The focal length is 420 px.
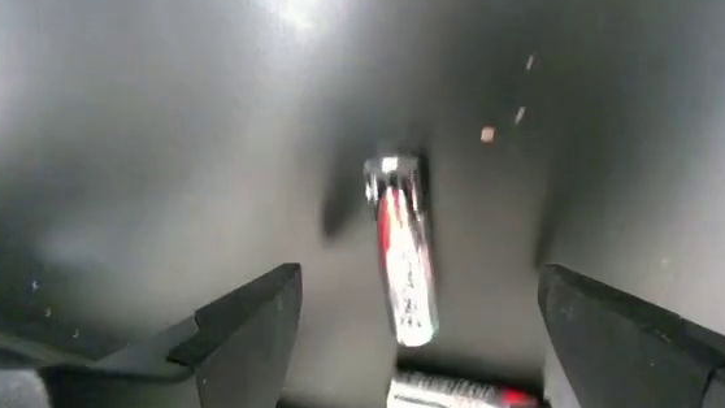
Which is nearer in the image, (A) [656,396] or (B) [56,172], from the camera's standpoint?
(A) [656,396]

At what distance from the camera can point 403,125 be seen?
0.353 ft

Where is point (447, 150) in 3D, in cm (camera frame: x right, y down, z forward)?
(2.2, -1.4, 10.8)

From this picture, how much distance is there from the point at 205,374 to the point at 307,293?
73mm

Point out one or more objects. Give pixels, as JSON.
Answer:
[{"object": "red band", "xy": [386, 218]}]

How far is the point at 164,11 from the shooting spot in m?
0.105

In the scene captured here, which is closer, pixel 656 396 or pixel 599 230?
pixel 656 396

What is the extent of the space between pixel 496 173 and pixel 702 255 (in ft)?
0.201

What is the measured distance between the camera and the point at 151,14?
106 millimetres

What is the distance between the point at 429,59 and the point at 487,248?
0.055 meters

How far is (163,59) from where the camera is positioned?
111 millimetres

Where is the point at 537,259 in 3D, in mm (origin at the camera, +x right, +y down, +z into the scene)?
(50, 16, 117)

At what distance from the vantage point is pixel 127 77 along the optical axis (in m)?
0.114

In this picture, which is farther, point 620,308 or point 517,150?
point 517,150

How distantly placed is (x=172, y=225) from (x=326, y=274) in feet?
0.165

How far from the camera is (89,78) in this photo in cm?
11.7

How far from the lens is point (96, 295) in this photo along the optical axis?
0.494 feet

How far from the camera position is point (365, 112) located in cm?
10.8
